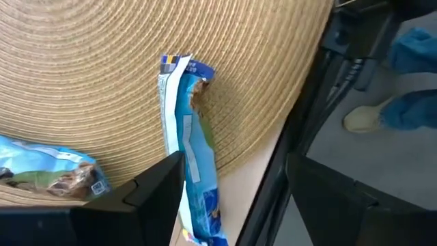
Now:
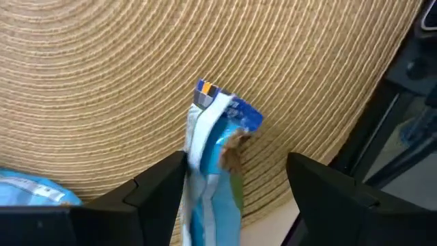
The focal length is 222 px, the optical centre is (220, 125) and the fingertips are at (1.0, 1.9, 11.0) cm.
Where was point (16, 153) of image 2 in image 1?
[38, 129]
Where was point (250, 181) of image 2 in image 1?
[219, 140]
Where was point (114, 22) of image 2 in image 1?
[112, 17]
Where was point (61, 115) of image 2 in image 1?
[74, 94]
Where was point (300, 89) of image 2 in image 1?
[257, 57]
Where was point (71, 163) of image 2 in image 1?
[85, 133]
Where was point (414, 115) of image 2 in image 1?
[343, 71]
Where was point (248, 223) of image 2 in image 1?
[222, 175]
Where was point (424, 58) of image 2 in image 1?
[345, 28]
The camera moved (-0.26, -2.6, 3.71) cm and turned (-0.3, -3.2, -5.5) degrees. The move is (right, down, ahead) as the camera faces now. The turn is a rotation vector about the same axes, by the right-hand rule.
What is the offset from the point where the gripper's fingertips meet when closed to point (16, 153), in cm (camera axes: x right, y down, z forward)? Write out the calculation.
Match in image 1: (38, 129)
Lens distortion: small
Without the rotation = (38, 129) rotated by (0.3, 3.2, 5.5) degrees = (58, 112)
Shift in x = 58 - 16 = 42 px
Pixels from centre = 58 - 220 = -162 px
Depth = (focal length * move right - pixels from centre * move ahead) / shift = (222 * (-0.26) - (-162) * 3.71) / 42 = (-57.72 - (-601.02)) / 42 = 543.3 / 42 = 12.9 cm
Right of the camera: about -12.0 cm
Down from the camera: about 1.7 cm
From the fingertips = (right, down, depth) - fingertips = (-12.0, 1.7, 12.9) - (1.0, 1.9, 11.0) = (-13.0, -0.2, 1.9) cm
Would the fingertips close on that exact spot? no
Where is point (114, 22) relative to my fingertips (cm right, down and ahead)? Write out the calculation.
Match in image 1: (112, 17)
Lens distortion: small
Without the rotation = (112, 17) rotated by (0.3, 3.2, 5.5) degrees = (137, 9)
Shift in x = 137 - 114 = 23 px
Pixels from centre = 137 - 220 = -83 px
Depth = (focal length * move right - pixels from centre * move ahead) / shift = (222 * (-0.26) - (-83) * 3.71) / 23 = (-57.72 - (-307.93)) / 23 = 250.21 / 23 = 10.9 cm
Right of the camera = (x - centre x) * depth / focal length = (114 - 220) * 10.9 / 222 = -5.2 cm
Down from the camera = (y - centre y) * depth / focal length = (22 - 125) * 10.9 / 222 = -5.1 cm
From the fingertips = (right, down, depth) - fingertips = (-5.2, -5.1, 10.9) - (1.0, 1.9, 11.0) = (-6.2, -7.0, -0.1) cm
Would the fingertips close on that exact spot? no
